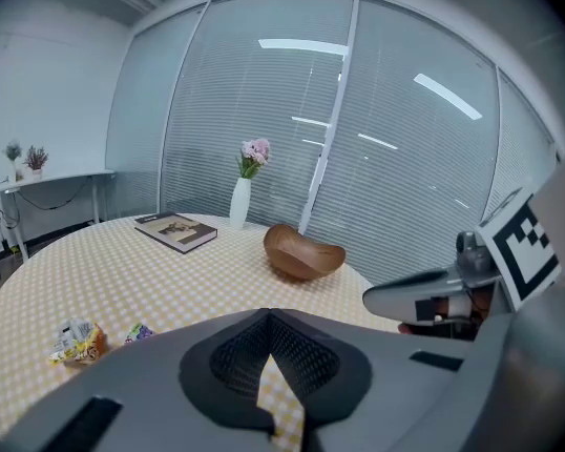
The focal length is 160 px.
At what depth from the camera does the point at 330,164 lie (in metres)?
0.765

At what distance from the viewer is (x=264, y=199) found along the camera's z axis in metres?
0.881

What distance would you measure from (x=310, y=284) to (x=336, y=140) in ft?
2.271

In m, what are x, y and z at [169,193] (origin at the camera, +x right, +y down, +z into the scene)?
(-0.820, -0.245, 0.989)

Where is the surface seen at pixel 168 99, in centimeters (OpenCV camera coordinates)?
(-78.1, -91.8, 79.3)

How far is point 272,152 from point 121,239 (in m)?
0.763

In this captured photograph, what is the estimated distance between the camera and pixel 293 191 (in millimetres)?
840

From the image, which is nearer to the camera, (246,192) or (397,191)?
(246,192)

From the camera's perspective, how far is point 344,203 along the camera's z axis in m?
0.799

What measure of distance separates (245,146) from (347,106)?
0.568 meters

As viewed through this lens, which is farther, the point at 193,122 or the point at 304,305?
the point at 193,122

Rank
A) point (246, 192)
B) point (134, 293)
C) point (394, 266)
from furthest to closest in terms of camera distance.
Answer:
point (394, 266), point (246, 192), point (134, 293)

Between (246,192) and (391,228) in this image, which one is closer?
(246,192)

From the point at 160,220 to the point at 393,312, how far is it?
2.005ft

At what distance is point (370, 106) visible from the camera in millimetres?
649

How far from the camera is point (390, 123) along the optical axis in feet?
2.138

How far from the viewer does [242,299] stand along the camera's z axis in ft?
0.968

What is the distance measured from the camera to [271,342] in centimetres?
9.1

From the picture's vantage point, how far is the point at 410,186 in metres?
0.707

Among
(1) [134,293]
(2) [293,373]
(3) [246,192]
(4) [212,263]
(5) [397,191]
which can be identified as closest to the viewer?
(2) [293,373]

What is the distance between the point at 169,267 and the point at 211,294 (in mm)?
131

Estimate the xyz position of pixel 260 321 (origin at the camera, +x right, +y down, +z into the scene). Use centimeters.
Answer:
(-1.2, 5.8, 8.6)

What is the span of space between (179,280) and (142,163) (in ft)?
4.224
